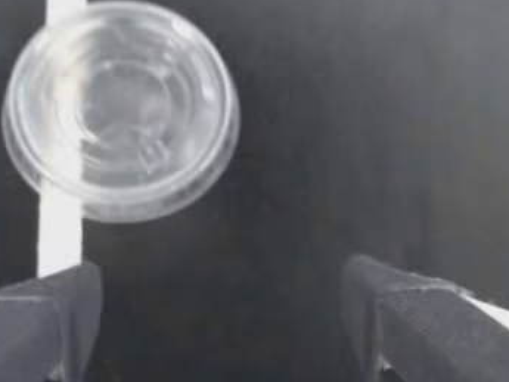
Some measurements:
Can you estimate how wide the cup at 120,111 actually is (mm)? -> 52mm
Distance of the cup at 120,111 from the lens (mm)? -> 210mm
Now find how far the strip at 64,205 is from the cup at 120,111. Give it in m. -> 0.024m
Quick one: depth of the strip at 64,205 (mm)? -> 209mm
